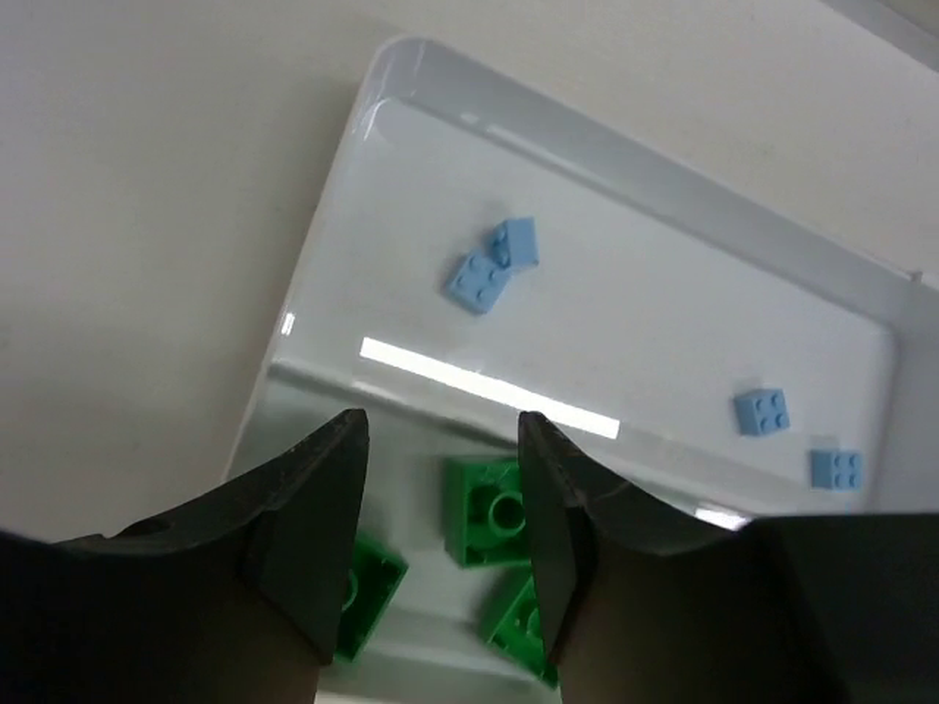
The white tray seen at (677, 297): which way does the small blue lego seen at (477, 285) have to move to get there, right or left?
(1) left
(2) right
2
to line up with the light blue lego seen at (760, 411), should the gripper go left or right?
(1) left
(2) right
2
If the small blue lego seen at (477, 285) were slid to the light blue lego seen at (760, 411), which way would it move in the image, down or up?
(1) up
(2) down
2
in the photo, does the light blue lego seen at (760, 411) have to go down or up to get to the white tray seen at (677, 297)?
(1) up
(2) down
1
